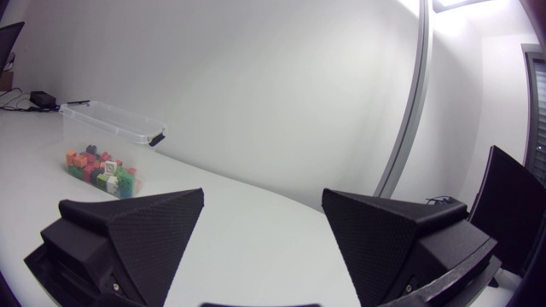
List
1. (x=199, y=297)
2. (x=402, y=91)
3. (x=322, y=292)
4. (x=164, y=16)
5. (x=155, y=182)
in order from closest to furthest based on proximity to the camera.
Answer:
1. (x=199, y=297)
2. (x=322, y=292)
3. (x=155, y=182)
4. (x=164, y=16)
5. (x=402, y=91)

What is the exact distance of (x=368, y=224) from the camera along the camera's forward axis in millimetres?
60

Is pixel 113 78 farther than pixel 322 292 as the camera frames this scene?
Yes

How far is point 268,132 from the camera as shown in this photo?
761 millimetres

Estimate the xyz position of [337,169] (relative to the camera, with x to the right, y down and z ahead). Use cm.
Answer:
(32.0, 11.4, 81.8)

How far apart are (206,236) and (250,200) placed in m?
0.27

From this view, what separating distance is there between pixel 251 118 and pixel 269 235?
440mm

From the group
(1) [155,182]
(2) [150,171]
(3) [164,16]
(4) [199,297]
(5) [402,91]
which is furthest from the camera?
(5) [402,91]

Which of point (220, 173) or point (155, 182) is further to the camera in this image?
point (220, 173)

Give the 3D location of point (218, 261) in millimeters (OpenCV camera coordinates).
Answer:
(-91, 231, 322)

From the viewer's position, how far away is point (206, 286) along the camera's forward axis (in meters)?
0.25

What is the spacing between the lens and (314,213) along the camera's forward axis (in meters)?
0.70

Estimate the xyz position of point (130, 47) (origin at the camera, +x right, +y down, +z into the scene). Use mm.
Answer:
(-605, -432, 632)

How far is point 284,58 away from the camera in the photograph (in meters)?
0.71

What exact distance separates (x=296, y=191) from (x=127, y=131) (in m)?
0.69

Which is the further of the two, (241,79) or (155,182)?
(241,79)

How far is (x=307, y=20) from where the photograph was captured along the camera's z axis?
683mm

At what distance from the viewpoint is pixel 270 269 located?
34.4 cm

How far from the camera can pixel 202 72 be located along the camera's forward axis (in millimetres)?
693

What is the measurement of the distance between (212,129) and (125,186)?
1.419 ft

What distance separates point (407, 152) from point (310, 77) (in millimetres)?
472

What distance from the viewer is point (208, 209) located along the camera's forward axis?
0.49 metres

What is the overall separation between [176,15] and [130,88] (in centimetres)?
36.8
